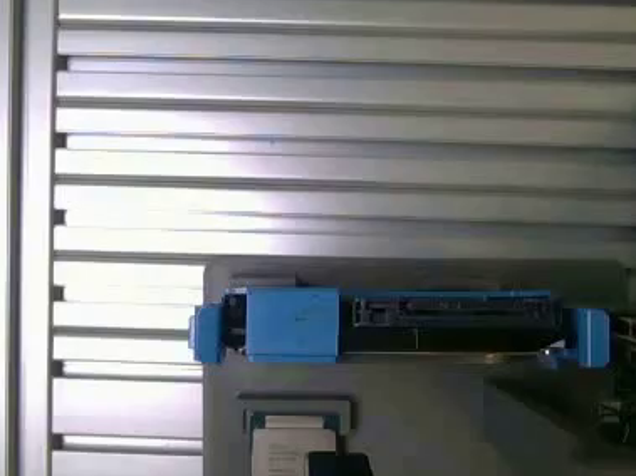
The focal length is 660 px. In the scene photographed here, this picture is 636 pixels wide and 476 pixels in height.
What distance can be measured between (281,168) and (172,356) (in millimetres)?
113

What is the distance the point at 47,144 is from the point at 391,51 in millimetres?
184

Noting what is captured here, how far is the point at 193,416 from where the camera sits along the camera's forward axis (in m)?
0.338

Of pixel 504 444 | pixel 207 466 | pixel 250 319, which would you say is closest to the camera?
pixel 250 319

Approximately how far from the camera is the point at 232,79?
34.5cm

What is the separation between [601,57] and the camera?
0.351 meters

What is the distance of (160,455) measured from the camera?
1.109 feet

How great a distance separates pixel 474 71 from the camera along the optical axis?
13.74 inches

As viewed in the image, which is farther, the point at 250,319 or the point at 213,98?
the point at 213,98

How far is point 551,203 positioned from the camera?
34.9 cm

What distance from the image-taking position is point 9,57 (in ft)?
1.106

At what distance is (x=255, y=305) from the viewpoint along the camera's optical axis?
0.183m

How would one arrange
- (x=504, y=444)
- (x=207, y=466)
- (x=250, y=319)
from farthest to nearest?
(x=207, y=466)
(x=504, y=444)
(x=250, y=319)

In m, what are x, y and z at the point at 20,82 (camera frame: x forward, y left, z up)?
(0.342, 0.155, 0.081)

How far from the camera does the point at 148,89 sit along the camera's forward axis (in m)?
0.343

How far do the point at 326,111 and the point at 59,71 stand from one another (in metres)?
0.140

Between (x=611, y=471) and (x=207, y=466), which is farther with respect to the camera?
(x=207, y=466)

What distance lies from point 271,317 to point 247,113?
0.185 metres

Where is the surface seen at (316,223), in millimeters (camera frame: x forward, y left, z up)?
(345, 1, 7)

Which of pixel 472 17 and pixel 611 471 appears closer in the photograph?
pixel 611 471

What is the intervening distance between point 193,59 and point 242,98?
3.2 centimetres

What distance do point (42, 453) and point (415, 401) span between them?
7.79 inches

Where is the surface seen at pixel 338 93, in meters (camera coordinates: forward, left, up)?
(0.347, -0.010, 0.074)
